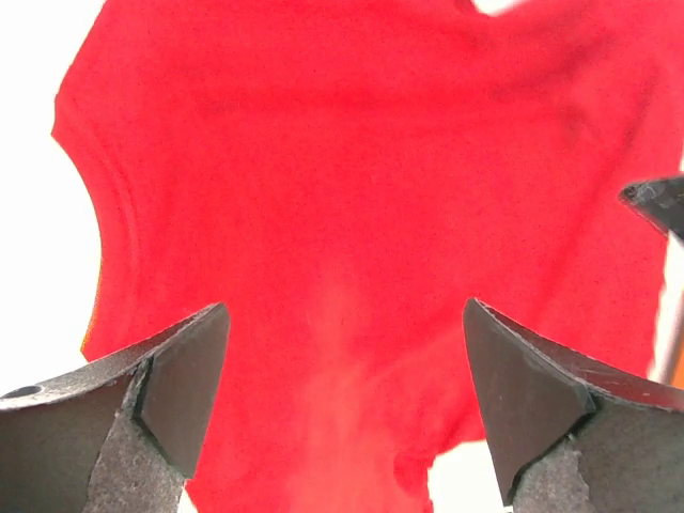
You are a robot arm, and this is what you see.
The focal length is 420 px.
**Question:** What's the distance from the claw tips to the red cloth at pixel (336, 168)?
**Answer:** 197 millimeters

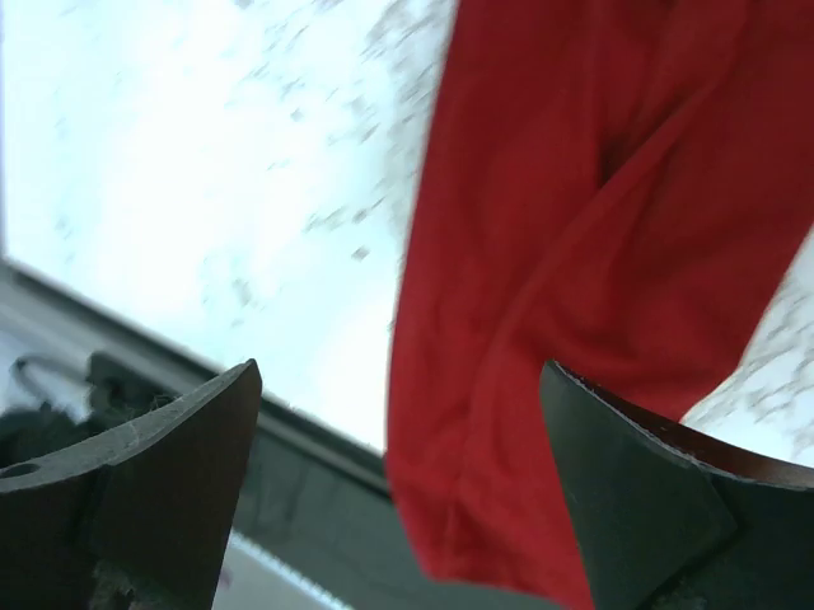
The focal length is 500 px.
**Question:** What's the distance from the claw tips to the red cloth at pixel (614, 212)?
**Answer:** 170 millimeters

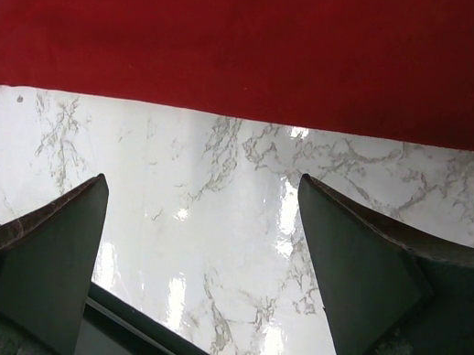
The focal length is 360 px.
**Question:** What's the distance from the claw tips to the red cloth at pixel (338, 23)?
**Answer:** 96 millimeters

